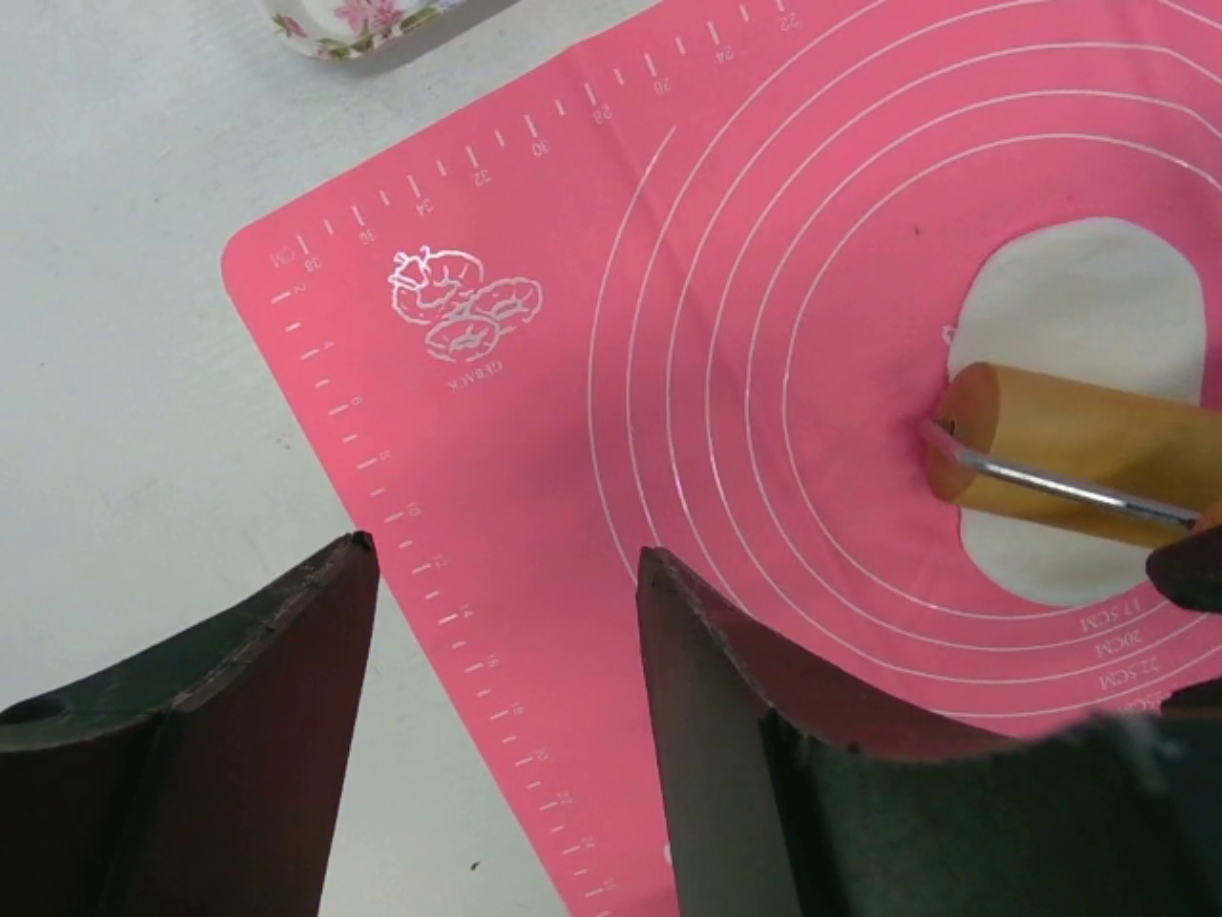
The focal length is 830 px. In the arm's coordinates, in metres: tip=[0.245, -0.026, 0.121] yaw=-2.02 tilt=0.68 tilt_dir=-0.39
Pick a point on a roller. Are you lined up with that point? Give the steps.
Roller: pixel (1173, 453)
Spot straight below the gripper: (535, 446)
Error right in the image ≈ 0.163 m
Error up in the image ≈ 0.009 m
Image right, in the arm's axes = (cos(yaw), sin(yaw)) = (cos(-2.02), sin(-2.02)) = (-0.434, -0.901)
Image up, in the arm's axes = (-sin(yaw), cos(yaw)) = (0.901, -0.434)
Move = error right × image right + error up × image up = 0.163 × (-0.434, -0.901) + 0.009 × (0.901, -0.434) = (-0.063, -0.151) m
Goal = tip + move = (0.245, -0.026) + (-0.063, -0.151) = (0.182, -0.177) m
Distance to move = √((-0.063)² + (-0.151)²) = 0.164 m
Lined up (within 0.02 m)? 0.164 ≥ 0.02, so no
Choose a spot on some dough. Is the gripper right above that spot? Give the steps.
Dough: pixel (1083, 306)
Spot straight below the gripper: (535, 446)
Error right in the image ≈ 0.162 m
Error up in the image ≈ 0.045 m
Image right, in the arm's axes = (cos(yaw), sin(yaw)) = (cos(-2.02), sin(-2.02)) = (-0.434, -0.901)
Image up, in the arm's axes = (-sin(yaw), cos(yaw)) = (0.901, -0.434)
Move = error right × image right + error up × image up = 0.162 × (-0.434, -0.901) + 0.045 × (0.901, -0.434) = (-0.030, -0.165) m
Goal = tip + move = (0.245, -0.026) + (-0.030, -0.165) = (0.215, -0.191) m
Distance to move = √((-0.030)² + (-0.165)²) = 0.168 m
Lined up (within 0.02 m)? 0.168 ≥ 0.02, so no
